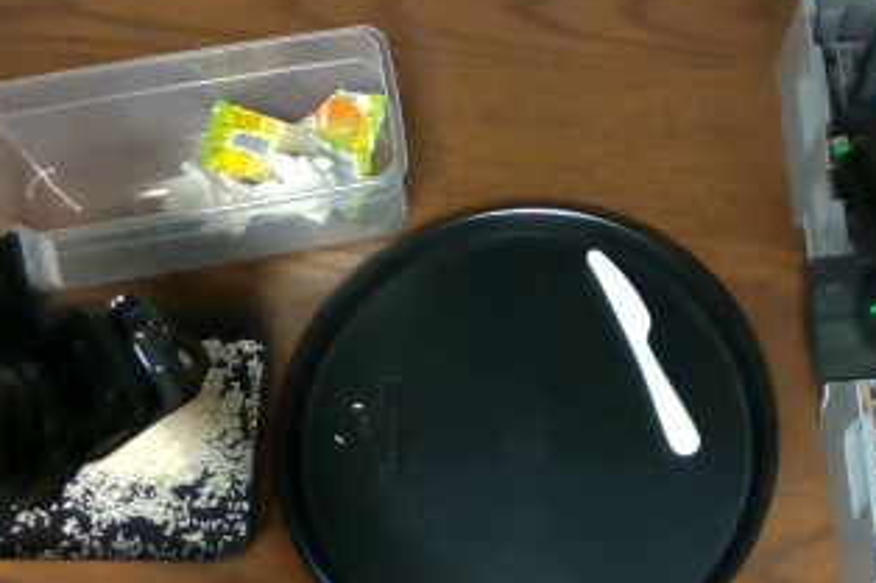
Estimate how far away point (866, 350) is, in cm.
66.9
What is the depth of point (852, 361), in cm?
66.8
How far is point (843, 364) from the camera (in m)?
0.668
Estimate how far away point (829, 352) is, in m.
0.667
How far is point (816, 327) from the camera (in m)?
0.668
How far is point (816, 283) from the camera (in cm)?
67.0
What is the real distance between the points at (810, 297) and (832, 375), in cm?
4.3
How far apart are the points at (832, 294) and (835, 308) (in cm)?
0.7
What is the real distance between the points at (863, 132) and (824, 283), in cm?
11.4
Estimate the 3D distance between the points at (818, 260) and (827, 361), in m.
0.053
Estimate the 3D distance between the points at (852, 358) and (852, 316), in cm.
2.2
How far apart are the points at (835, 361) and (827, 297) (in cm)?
3.4
